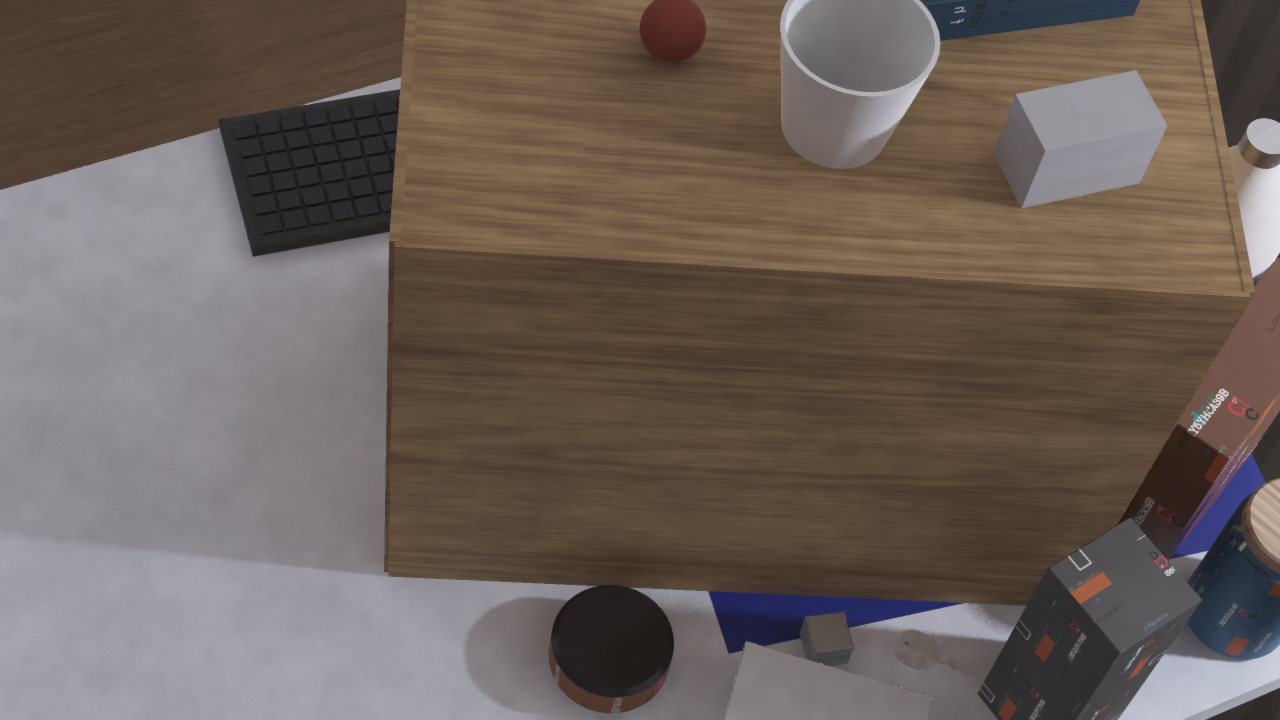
Input: Let me know the depth of the ball at (672, 29). [cm]
Output: 129
Input: So how far away from us is the surface at (826, 675) in this picture? [cm]
Output: 151
Input: Based on this photo, what's the distance between the key at (924, 653) and the ball at (672, 29)? [cm]
Output: 52
Input: The can at (611, 648) — depth? [cm]
Output: 151
Input: Report the depth value at the key at (924, 653). [cm]
Output: 157
Input: How much distance lies between the surface at (394, 59) and the can at (611, 648), point to point? [cm]
Output: 134
Input: Which lies at a shorter distance from the camera: the block at (827, 639) or the surface at (1022, 350)?
Output: surface at (1022, 350)
Input: The surface at (1132, 682) closer than 77 cm to the lens? Return a boolean.
Output: False
